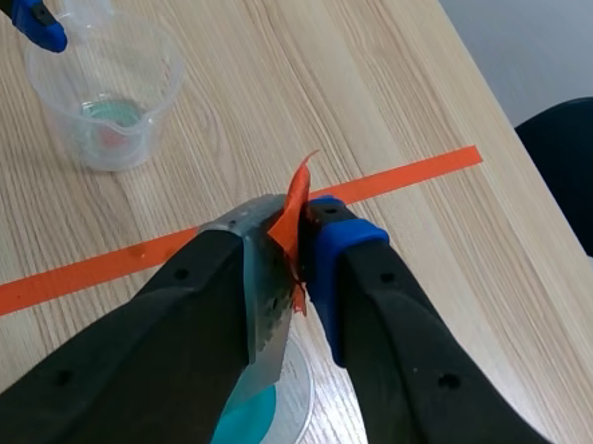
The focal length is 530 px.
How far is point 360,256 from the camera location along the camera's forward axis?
10.0 cm

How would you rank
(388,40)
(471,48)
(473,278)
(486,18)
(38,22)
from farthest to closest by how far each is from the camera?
(471,48) > (486,18) > (388,40) > (473,278) > (38,22)

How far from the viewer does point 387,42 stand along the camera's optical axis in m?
0.546

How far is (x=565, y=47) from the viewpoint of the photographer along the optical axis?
101.8cm

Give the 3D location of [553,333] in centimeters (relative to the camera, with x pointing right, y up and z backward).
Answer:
(24.1, -10.5, -47.1)

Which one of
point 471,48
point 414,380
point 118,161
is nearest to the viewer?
point 414,380

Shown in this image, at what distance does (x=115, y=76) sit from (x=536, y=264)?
420 millimetres

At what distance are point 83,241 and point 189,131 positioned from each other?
0.123 metres

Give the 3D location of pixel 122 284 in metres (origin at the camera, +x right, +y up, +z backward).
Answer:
(-0.123, -0.044, -0.388)

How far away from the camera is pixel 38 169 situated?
15.82 inches

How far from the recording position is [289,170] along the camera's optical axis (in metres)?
0.459

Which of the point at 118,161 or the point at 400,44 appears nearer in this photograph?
the point at 118,161

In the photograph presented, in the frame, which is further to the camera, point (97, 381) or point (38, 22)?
point (38, 22)

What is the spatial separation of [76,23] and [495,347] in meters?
0.417

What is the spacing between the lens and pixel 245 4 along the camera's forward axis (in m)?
0.512

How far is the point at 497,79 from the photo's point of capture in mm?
1147

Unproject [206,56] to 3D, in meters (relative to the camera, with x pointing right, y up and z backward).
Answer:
(-0.080, 0.149, -0.478)

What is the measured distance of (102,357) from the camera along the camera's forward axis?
71 millimetres

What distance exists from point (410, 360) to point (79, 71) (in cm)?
43.8

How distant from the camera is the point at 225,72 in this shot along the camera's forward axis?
0.477m

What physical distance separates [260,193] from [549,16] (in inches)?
32.72

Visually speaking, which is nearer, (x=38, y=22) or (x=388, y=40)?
(x=38, y=22)

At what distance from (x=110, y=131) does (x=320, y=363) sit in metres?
0.223
